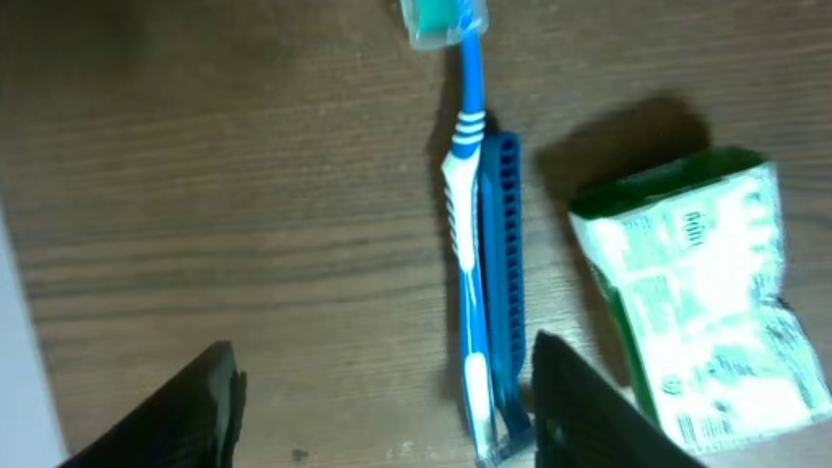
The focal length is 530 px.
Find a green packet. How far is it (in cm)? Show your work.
Pixel: (678, 228)
Opposite edges: (663, 167), (754, 440)
Span in the image = sqrt((754 - 663)^2 + (440 - 167)^2) = 288 px
Actual span: about 8.9 cm
Distance from the camera = focal length * actual span / span in the image = 530 * 8.9 / 288 = 16.4 cm
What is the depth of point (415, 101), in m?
0.171
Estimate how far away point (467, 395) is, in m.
0.184
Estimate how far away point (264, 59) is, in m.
0.168
